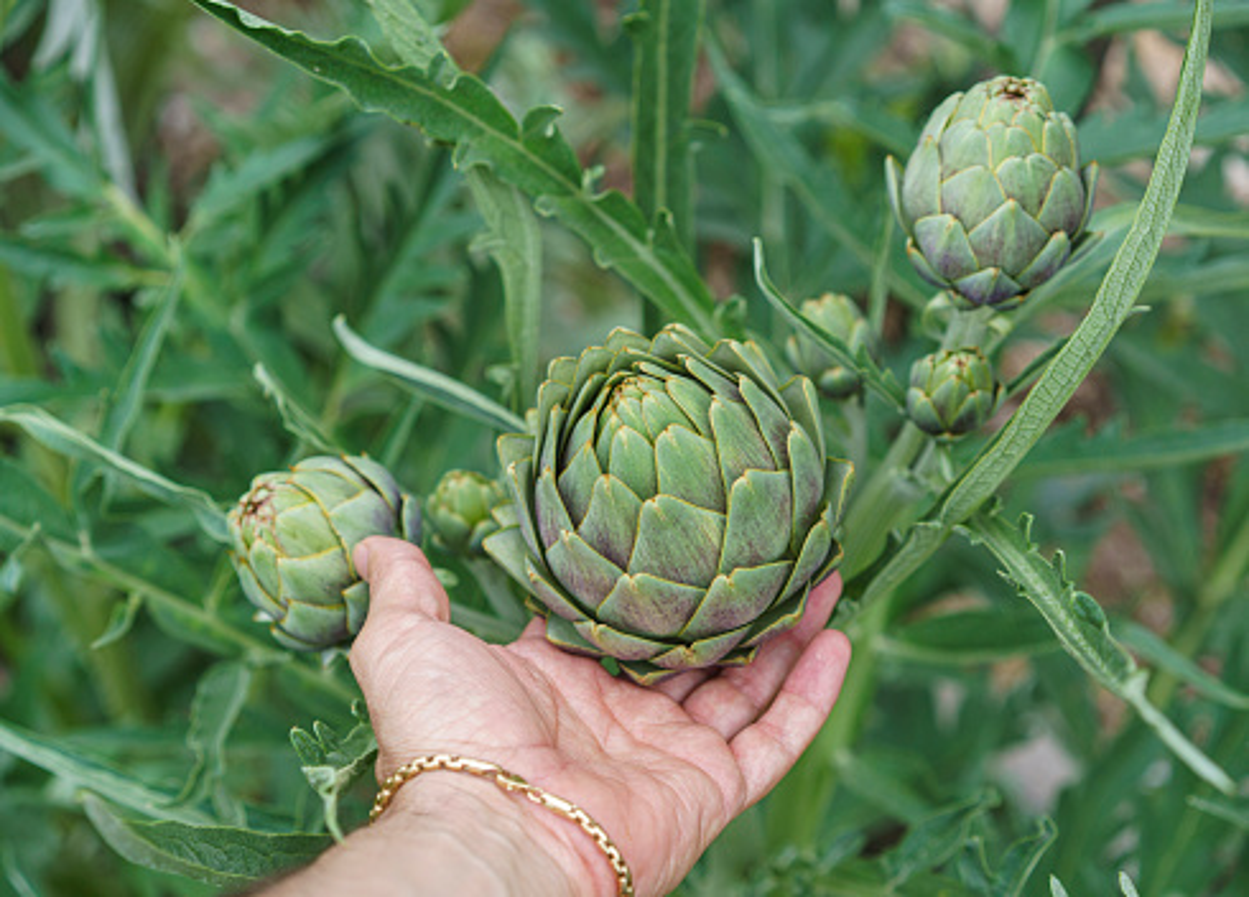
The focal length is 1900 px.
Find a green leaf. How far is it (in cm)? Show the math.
Pixel: (1084, 630)
Edge pixels: (980, 513), (1227, 793)
Apparent size = sqrt((1227 - 980)^2 + (793 - 513)^2) = 373 px
Real size: about 10.9 cm
Depth = focal length * real size / apparent size = 1900 * 10.9 / 373 = 55.5 cm
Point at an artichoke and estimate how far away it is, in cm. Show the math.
Pixel: (669, 503)
Edge pixels: (562, 645), (771, 368)
Apparent size = sqrt((771 - 562)^2 + (645 - 368)^2) = 347 px
Real size: about 10.7 cm
Depth = focal length * real size / apparent size = 1900 * 10.7 / 347 = 58.6 cm
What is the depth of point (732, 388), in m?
0.596
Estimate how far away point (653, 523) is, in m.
0.575
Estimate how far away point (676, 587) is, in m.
0.577
